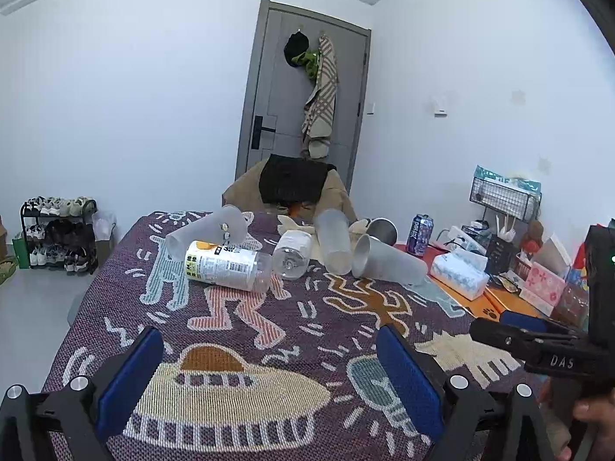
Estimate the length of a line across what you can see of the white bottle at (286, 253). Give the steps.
Physical size ≈ 6.2 cm
Edges: (274, 251), (309, 257)
Size in the image = √((309 - 274)² + (257 - 251)²) = 36 px
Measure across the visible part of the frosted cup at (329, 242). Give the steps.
Physical size ≈ 6.5 cm
Edges: (319, 245), (349, 238)
Size in the image = √((349 - 319)² + (245 - 238)²) = 31 px
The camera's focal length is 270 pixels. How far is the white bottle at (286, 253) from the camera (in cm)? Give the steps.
Depth = focal length · physical size / size in the image = 270 · 6.2 / 36 = 46.5 cm
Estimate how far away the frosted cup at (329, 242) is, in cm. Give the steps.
Depth = focal length · physical size / size in the image = 270 · 6.5 / 31 = 56.6 cm
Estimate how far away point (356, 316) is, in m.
0.385
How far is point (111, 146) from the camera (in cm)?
152.4
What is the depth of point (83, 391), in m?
0.058
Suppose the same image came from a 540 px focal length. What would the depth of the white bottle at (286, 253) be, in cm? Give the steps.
Depth = focal length · physical size / size in the image = 540 · 6.2 / 36 = 93.0 cm
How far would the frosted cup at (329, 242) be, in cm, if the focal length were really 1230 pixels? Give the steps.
Depth = focal length · physical size / size in the image = 1230 · 6.5 / 31 = 257.9 cm
